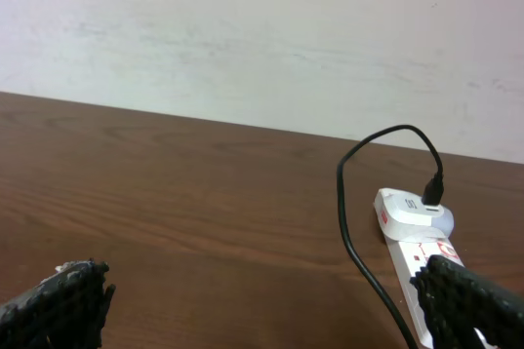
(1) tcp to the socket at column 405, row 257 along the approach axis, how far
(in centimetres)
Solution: Something like 18.1 centimetres.
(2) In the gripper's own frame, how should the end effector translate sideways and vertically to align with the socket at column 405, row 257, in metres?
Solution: Move 0.149 metres to the right and 0.136 metres down.
